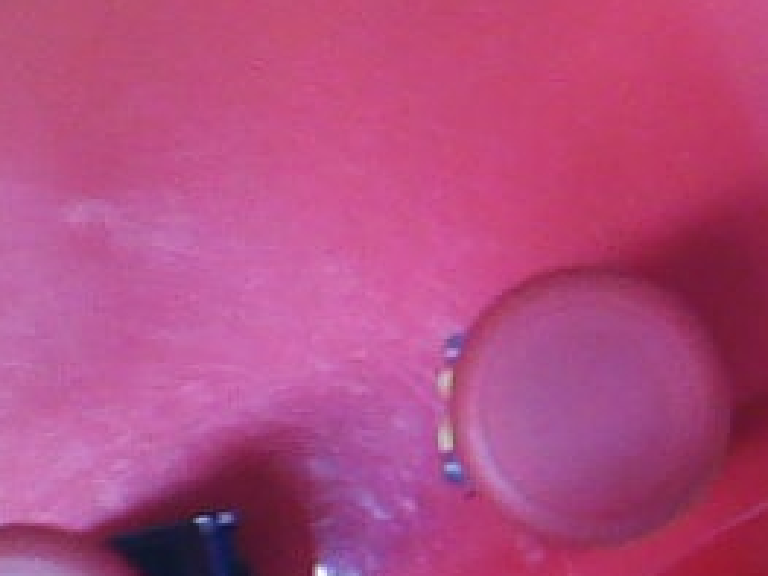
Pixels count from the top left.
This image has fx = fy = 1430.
the red button at (x=591, y=390) width estimate:
3.7 cm.
the red plastic tray or the red button at (x=591, y=390) in front:
The red button.
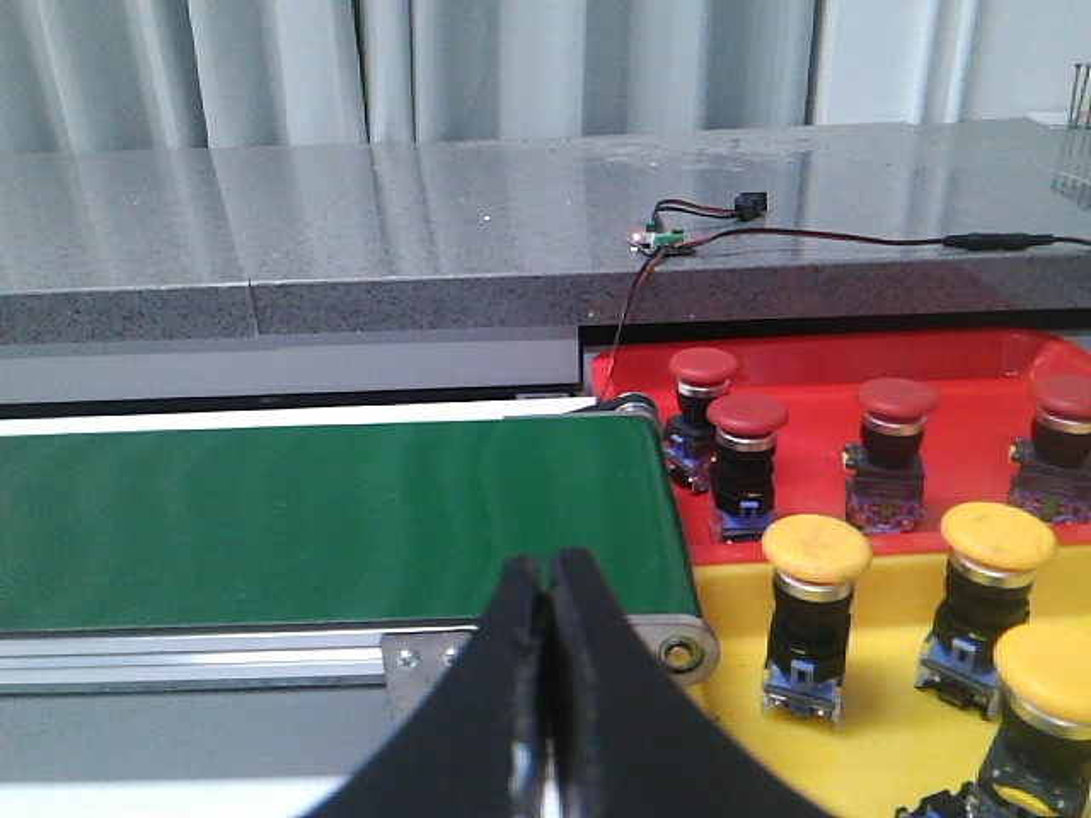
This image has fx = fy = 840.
the yellow button at (x=820, y=549) width estimate:
3.7 cm.
the red button at (x=747, y=416) or the yellow button at (x=820, y=549) in front:
The yellow button.
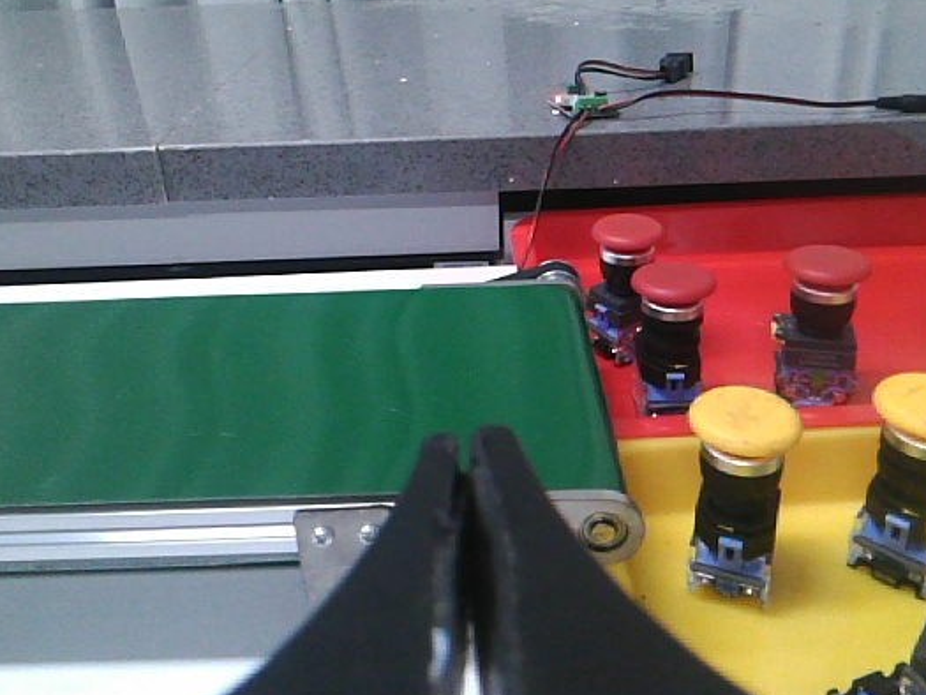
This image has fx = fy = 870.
the red tray at (x=914, y=237) or the yellow button at (x=745, y=422) in front:
The yellow button.
